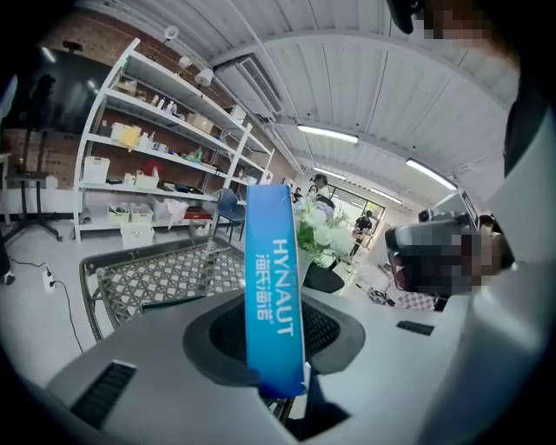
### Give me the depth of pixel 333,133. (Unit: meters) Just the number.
1.98

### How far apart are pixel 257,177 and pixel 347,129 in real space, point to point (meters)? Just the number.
2.20

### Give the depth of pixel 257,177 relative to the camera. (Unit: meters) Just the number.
2.95

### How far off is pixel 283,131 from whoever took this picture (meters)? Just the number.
3.34

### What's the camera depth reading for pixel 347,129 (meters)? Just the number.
2.10

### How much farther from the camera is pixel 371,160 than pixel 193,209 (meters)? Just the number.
0.77

